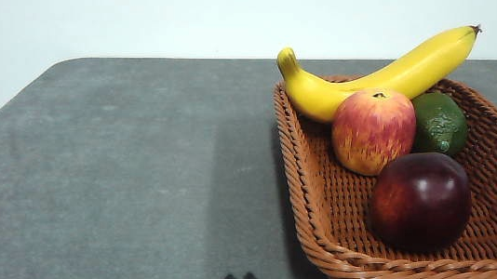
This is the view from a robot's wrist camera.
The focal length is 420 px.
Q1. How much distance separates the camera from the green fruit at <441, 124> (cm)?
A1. approx. 36.3 centimeters

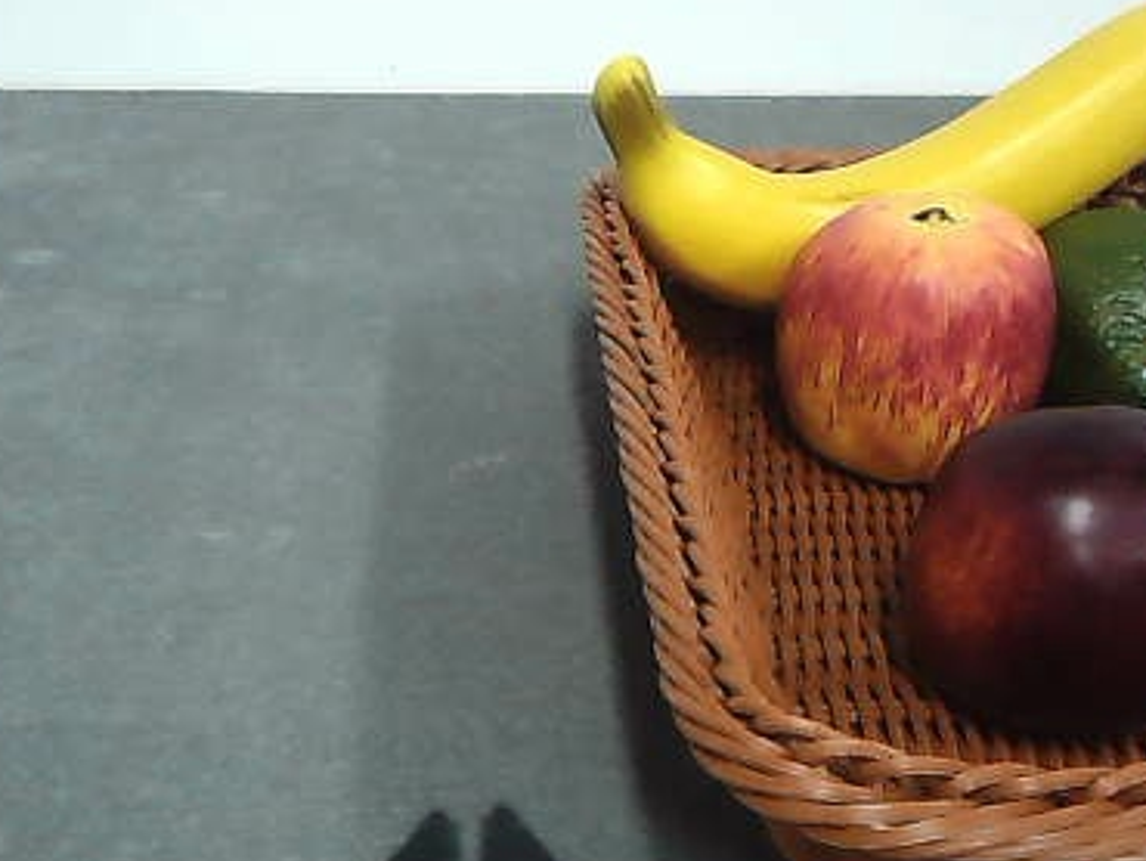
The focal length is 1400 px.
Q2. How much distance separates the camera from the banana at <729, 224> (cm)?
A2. approx. 38.9 centimeters

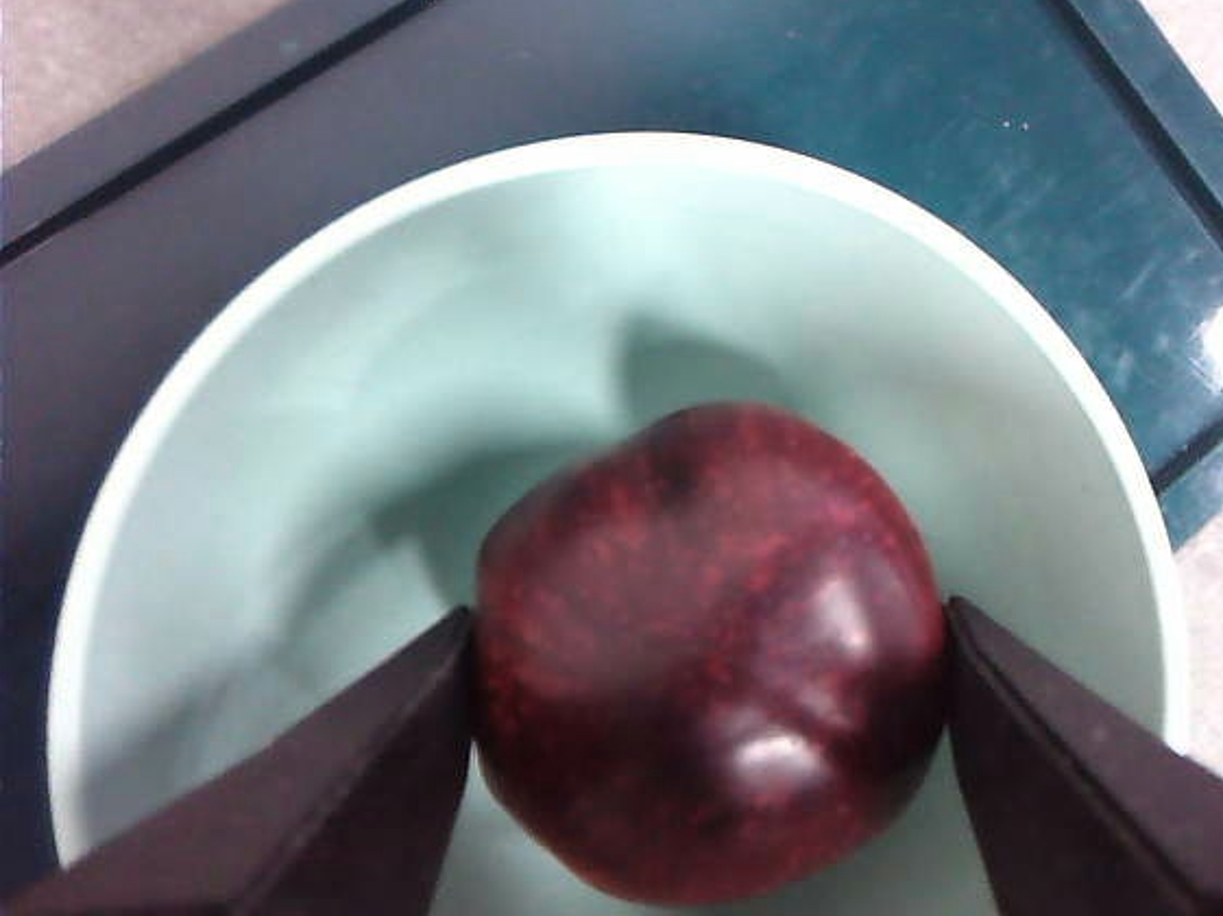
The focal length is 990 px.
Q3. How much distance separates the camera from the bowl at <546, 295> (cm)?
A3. approx. 14.6 centimeters

